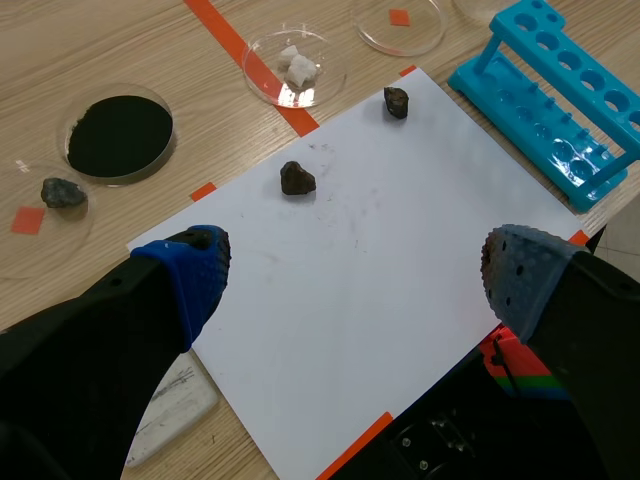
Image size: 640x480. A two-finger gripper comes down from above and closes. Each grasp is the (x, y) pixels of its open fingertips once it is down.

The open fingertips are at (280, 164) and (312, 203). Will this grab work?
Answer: Yes

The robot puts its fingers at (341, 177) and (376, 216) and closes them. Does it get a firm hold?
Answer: No

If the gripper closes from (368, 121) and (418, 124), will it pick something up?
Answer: No

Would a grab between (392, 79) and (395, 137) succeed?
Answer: Yes

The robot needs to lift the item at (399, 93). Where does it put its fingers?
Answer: [[368, 104], [418, 110]]

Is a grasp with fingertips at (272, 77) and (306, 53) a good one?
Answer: Yes

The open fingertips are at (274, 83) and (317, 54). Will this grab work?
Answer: Yes

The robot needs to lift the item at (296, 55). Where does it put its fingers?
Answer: [[276, 83], [313, 56]]

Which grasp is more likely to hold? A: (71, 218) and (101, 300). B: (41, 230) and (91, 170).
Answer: B

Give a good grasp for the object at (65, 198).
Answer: [[60, 226], [74, 176]]

